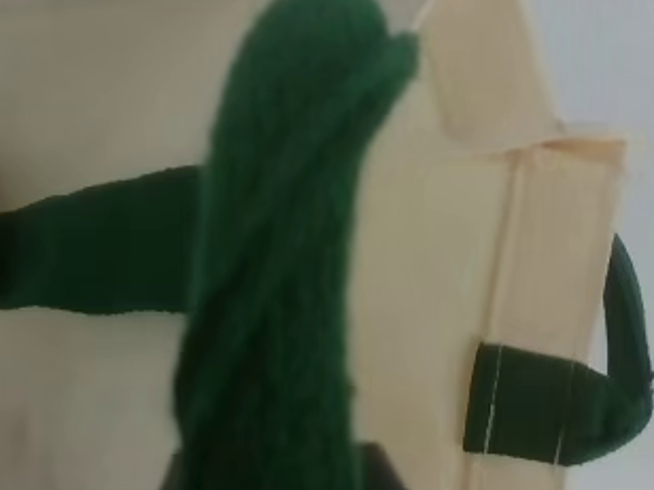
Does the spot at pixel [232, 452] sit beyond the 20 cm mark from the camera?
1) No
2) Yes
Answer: 1) No
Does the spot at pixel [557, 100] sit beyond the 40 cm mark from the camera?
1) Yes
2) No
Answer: 1) Yes
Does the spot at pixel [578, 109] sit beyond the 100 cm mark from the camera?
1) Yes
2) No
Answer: 2) No
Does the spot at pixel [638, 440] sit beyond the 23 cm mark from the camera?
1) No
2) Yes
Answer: 2) Yes
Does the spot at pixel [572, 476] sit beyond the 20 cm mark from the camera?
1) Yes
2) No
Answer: 1) Yes
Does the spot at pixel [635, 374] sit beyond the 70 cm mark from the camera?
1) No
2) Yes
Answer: 1) No
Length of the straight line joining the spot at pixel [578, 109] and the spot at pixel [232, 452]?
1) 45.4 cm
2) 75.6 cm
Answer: 1) 45.4 cm
